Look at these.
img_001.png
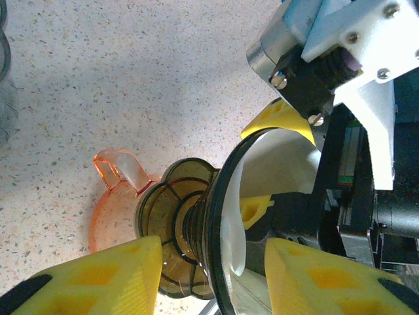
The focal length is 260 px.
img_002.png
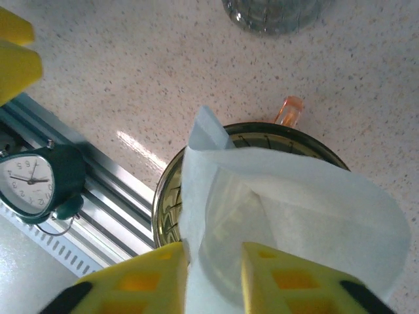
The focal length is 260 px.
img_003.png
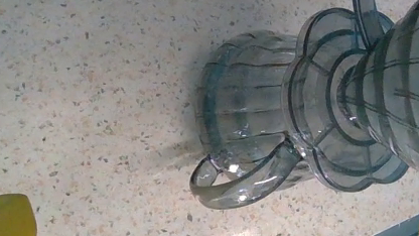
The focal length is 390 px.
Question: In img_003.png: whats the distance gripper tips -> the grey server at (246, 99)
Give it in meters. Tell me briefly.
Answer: 0.132 metres from the fingertips.

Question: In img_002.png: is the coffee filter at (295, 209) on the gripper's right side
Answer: Yes.

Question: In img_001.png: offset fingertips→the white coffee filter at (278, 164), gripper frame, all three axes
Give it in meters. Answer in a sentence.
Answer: Move the gripper 0.036 metres to the right, 0.006 metres up and 0.056 metres forward.

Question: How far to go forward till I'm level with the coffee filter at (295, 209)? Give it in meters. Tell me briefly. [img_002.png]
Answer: 0.028 metres.

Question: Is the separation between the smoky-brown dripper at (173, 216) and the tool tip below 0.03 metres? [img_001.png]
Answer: No.

